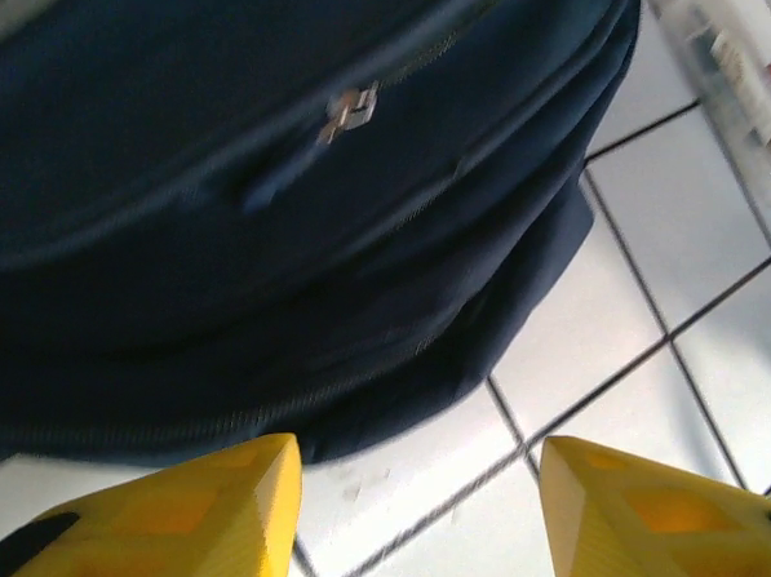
Prompt: Tell the distance of the fingers tips to the navy backpack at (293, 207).
Response: 8.2 cm

